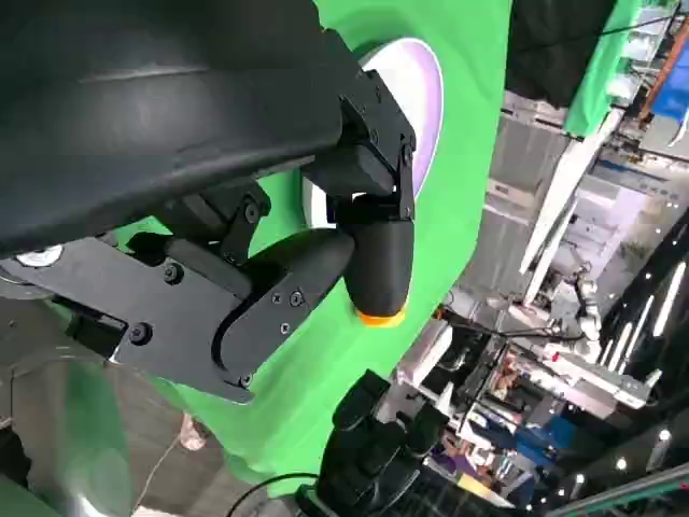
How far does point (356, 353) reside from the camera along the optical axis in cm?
58.5

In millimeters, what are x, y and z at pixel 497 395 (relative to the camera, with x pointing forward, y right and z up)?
(3452, 1205, -1112)

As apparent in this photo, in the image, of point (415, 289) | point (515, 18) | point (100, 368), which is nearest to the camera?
point (100, 368)

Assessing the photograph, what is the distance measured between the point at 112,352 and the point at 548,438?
14.927 feet

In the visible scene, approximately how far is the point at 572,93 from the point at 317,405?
929mm

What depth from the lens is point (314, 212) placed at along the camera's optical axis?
311mm

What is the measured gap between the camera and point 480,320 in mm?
3042

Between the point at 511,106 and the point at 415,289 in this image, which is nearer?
the point at 415,289

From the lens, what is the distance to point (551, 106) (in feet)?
3.442

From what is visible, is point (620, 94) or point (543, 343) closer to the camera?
point (620, 94)

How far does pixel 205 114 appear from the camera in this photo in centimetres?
6.2

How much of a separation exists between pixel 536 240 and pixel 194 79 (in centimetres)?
161.5

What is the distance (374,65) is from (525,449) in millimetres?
4420

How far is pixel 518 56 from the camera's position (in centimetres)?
100.6

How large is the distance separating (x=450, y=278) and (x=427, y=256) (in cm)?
19.5

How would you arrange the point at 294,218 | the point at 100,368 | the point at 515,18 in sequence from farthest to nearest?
the point at 515,18 > the point at 100,368 > the point at 294,218

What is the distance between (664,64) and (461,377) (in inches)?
103.17

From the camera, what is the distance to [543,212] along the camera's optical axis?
1.363 meters

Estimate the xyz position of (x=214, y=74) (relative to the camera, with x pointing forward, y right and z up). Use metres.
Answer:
(0.064, -0.020, 0.028)

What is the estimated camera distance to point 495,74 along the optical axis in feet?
1.833

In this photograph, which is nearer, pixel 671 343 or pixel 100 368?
pixel 100 368

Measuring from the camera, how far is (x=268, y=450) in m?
0.480

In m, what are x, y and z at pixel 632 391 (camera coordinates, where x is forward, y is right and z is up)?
(2.851, 1.918, -0.897)
